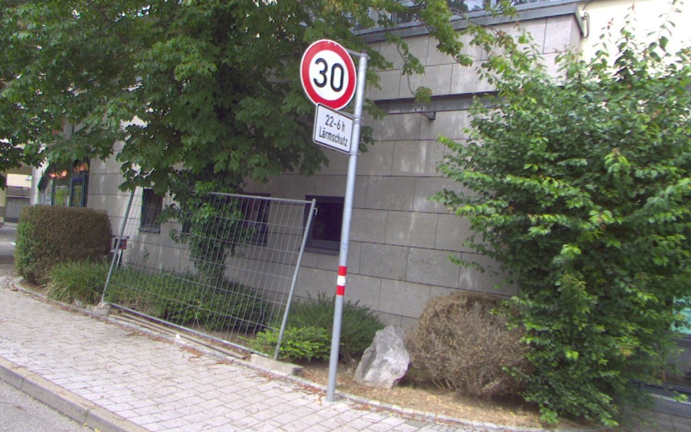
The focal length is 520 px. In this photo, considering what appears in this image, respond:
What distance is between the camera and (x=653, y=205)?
4334 millimetres

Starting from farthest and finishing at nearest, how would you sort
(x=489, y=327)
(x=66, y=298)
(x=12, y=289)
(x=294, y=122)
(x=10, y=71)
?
1. (x=12, y=289)
2. (x=66, y=298)
3. (x=10, y=71)
4. (x=294, y=122)
5. (x=489, y=327)

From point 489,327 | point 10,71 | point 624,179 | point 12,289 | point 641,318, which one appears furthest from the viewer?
point 12,289

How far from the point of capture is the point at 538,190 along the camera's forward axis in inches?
189

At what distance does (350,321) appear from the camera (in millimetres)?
6728

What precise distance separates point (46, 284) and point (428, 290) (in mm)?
6692

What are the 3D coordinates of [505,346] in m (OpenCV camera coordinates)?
(1.56, 1.23, 5.12)

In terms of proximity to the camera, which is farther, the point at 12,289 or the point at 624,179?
the point at 12,289

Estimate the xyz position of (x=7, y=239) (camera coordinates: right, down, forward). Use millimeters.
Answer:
(-11709, 753, 17070)

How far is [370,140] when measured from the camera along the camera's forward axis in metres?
7.41

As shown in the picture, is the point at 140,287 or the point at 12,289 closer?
the point at 140,287

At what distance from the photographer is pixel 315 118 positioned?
4.01 metres

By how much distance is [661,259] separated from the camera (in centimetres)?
446

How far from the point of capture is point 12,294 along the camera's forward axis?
819 centimetres

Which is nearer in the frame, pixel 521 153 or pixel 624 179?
pixel 624 179

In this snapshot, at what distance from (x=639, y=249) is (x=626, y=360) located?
3.24 ft

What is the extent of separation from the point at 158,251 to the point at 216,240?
14.2 feet

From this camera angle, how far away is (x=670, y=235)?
4984 millimetres

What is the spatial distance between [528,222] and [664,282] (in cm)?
121

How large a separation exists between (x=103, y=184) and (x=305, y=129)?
7.19 metres

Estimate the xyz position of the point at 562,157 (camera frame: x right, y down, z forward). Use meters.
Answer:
(1.91, -0.49, 4.76)

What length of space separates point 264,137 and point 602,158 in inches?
173

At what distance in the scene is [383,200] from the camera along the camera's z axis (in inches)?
316
